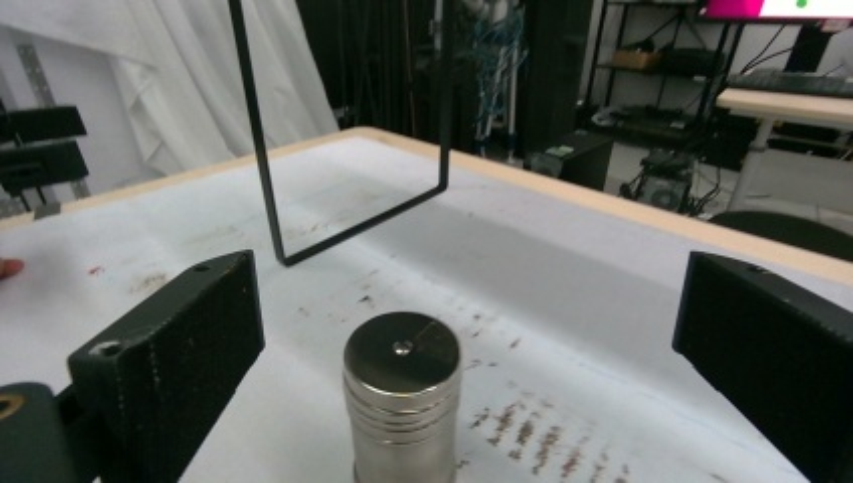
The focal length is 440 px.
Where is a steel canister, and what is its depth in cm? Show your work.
Location: (401, 353)
Edge pixels: (347, 397), (459, 397)
Size in pixels = 459 - 347 = 112 px
True size ≈ 3.7 cm
Depth = focal length * true size / size in pixels = 440 * 3.7 / 112 = 14.5 cm
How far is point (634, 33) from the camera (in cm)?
282.3
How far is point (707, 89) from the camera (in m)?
2.395
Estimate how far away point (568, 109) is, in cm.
237.4
